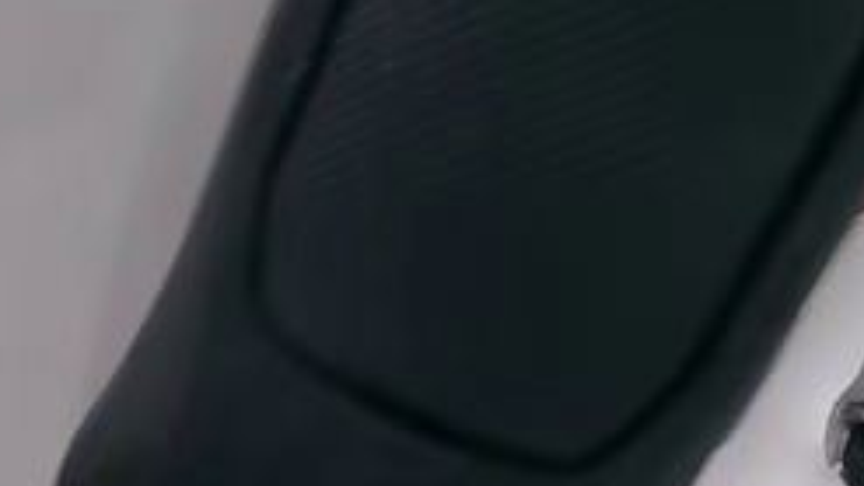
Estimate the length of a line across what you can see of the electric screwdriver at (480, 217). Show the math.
Physical size ≈ 3.4 cm
Opposite edges: (246, 85), (758, 374)
Size in pixels = √((758 − 246)² + (374 − 85)²) = 588 px
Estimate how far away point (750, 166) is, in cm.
6.9
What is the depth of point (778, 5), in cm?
6.8
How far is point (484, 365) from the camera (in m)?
0.075
